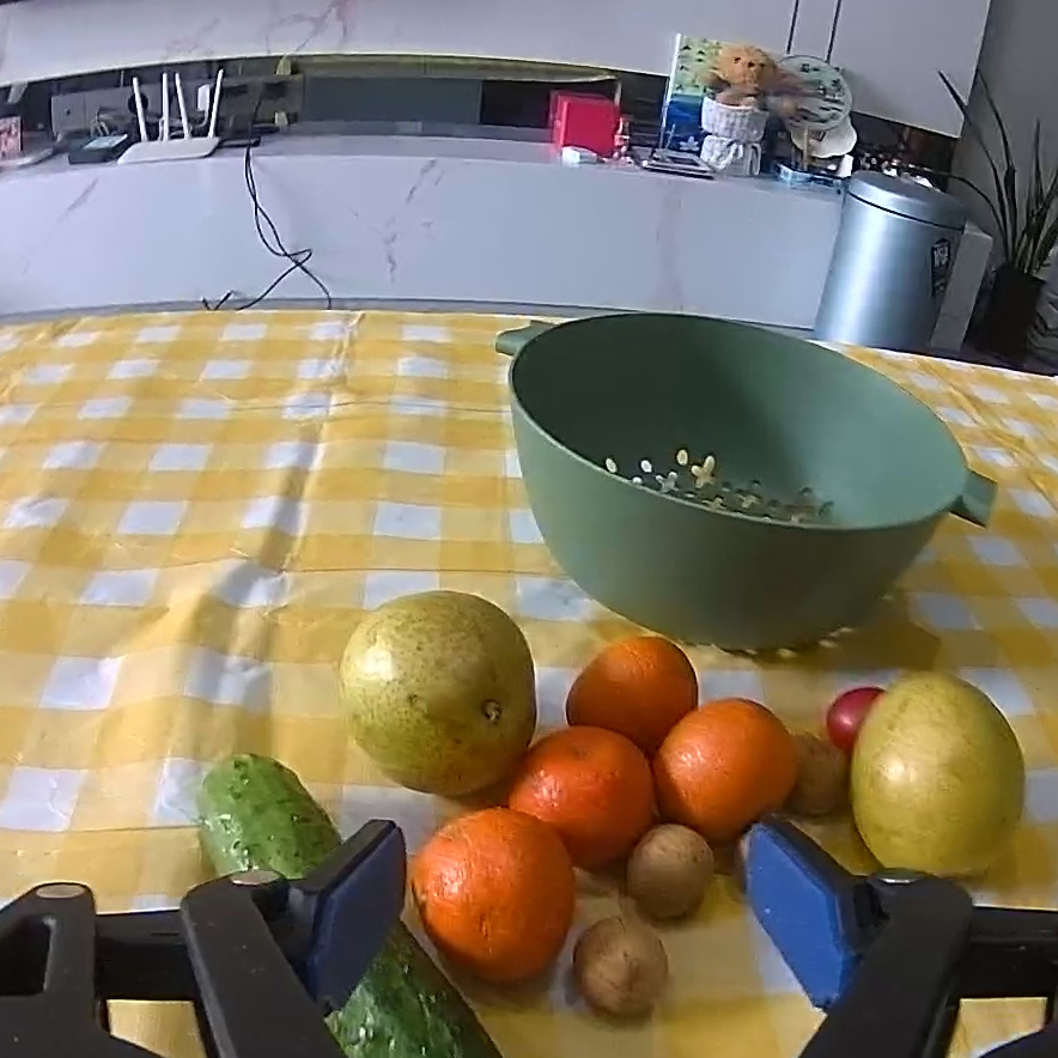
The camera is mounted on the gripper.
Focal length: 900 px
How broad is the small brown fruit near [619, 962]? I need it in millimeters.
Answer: 25
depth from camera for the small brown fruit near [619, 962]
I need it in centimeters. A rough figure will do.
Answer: 22
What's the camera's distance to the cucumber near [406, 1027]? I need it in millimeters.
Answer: 187
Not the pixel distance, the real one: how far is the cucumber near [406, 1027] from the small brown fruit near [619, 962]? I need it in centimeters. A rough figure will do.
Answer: 6
